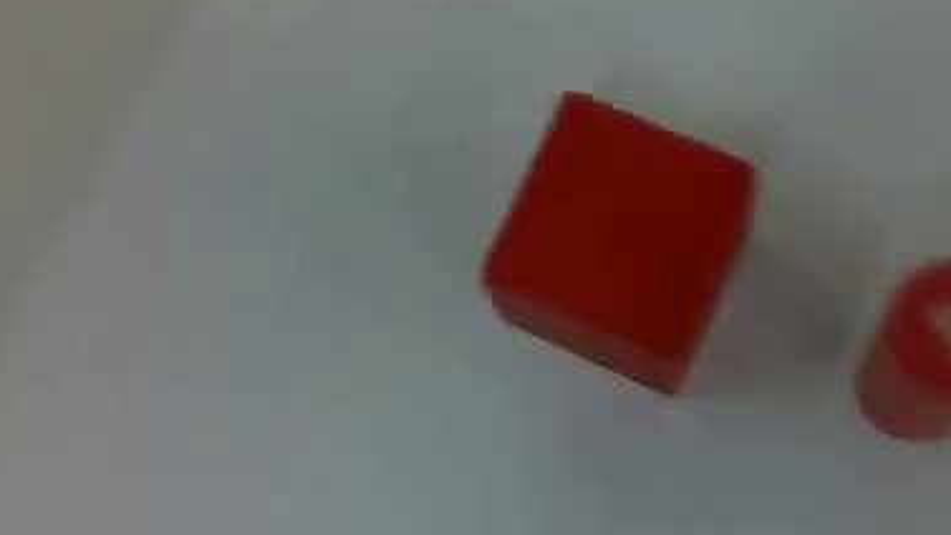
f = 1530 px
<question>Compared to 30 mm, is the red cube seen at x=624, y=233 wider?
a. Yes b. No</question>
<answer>a. Yes</answer>
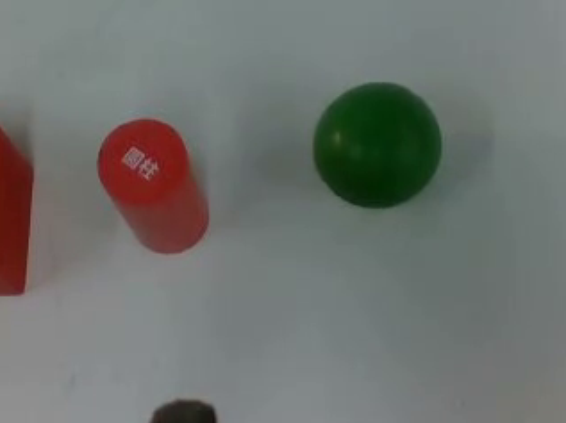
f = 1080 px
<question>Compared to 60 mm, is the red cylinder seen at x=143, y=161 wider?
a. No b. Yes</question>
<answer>a. No</answer>
